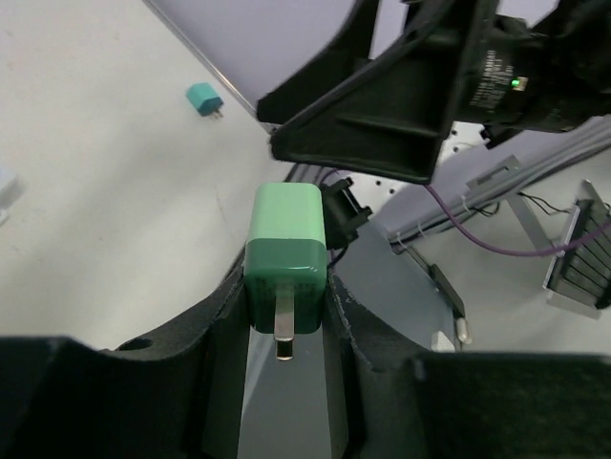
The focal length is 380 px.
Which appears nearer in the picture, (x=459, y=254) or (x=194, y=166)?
(x=194, y=166)

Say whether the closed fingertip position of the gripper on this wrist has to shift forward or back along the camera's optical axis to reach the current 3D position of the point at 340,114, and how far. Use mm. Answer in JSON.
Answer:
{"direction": "forward", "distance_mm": 27}

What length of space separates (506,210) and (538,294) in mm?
260

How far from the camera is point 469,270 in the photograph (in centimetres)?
97.2

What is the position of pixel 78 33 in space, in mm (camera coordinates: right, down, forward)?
(-303, -266, 497)

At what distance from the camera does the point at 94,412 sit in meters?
0.03

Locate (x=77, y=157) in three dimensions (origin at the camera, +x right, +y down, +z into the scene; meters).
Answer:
(-0.253, -0.083, 0.415)

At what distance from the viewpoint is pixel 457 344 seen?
87.9cm

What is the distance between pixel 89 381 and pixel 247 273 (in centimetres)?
8.9

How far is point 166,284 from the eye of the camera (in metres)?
0.42

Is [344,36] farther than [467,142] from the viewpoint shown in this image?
No

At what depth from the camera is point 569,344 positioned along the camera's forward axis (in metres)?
0.99

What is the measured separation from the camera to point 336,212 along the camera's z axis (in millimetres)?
494

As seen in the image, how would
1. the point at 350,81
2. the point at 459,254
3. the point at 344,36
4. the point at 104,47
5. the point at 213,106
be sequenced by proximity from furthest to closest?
the point at 459,254 → the point at 213,106 → the point at 104,47 → the point at 344,36 → the point at 350,81

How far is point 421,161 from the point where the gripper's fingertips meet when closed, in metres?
0.09

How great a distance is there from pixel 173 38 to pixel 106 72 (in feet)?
0.61

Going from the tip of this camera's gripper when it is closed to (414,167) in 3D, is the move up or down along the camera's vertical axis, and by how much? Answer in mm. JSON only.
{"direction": "up", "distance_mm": 50}

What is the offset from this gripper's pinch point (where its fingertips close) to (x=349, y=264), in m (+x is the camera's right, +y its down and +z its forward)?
(0.093, 0.044, 0.559)

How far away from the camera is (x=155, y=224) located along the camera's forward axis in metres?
0.45

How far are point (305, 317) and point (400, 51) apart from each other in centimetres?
12.9

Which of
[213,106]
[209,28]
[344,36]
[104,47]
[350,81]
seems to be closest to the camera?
[350,81]

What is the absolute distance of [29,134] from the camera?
388 millimetres

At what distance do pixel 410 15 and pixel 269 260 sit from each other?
7.57 inches

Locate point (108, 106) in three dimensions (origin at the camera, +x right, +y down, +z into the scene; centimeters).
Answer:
(-25.2, -16.1, 47.7)

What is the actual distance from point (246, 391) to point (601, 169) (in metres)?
0.87

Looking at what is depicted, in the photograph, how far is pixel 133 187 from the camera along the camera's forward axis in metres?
0.45

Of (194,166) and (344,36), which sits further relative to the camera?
(194,166)
